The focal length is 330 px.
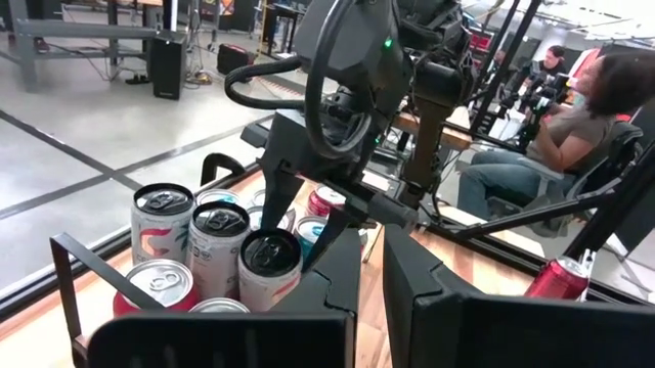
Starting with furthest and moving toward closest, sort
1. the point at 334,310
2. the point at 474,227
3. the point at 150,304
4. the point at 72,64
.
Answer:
the point at 72,64 → the point at 474,227 → the point at 150,304 → the point at 334,310

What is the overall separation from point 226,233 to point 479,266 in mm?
605

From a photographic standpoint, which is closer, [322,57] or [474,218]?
[322,57]

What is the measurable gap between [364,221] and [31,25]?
12.180 ft

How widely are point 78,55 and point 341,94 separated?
157.60 inches

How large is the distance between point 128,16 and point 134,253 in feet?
14.567

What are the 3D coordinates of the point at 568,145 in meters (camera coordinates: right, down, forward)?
(1.222, -0.210, 1.680)

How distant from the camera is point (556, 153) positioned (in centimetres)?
171.8

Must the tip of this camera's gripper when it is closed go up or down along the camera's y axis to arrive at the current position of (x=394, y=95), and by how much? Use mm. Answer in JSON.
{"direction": "up", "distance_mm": 97}

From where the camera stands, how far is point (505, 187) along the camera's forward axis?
190.2 centimetres

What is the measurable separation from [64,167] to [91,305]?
213.3cm

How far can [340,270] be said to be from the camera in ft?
0.241

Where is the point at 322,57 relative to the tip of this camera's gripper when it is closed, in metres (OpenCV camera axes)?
(-0.014, -0.093, 0.080)

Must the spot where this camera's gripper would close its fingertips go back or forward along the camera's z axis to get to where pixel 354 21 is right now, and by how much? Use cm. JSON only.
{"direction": "forward", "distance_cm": 9.9}

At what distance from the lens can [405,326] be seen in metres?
0.073

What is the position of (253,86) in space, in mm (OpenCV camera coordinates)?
(-1031, -1356, 4471)

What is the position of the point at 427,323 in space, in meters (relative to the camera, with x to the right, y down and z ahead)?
(0.018, 0.025, 0.060)

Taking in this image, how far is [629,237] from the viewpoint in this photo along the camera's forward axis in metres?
2.875

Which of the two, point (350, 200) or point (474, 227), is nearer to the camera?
point (350, 200)

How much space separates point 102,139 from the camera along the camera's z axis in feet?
8.035

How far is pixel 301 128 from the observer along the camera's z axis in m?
0.244

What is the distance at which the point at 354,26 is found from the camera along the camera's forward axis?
20.9cm

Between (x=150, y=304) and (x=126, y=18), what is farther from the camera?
(x=126, y=18)

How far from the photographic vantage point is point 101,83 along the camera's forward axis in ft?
10.971

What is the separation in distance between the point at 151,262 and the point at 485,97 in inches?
71.33

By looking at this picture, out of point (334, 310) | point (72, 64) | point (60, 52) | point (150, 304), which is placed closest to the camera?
point (334, 310)

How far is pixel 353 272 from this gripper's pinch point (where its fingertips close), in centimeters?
3.6
